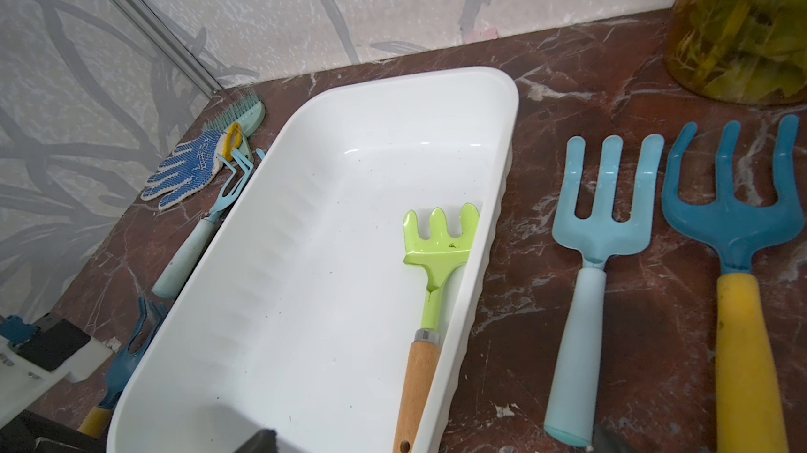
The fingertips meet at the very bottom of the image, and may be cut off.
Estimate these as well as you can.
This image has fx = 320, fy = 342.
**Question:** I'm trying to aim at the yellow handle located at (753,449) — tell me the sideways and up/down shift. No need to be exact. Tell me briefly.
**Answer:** Move the gripper 6 in right and 2 in down.

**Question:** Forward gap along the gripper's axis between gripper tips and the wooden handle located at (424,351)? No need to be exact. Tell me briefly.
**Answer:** It's 4 in.

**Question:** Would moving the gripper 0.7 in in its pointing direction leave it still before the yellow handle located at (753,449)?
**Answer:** yes

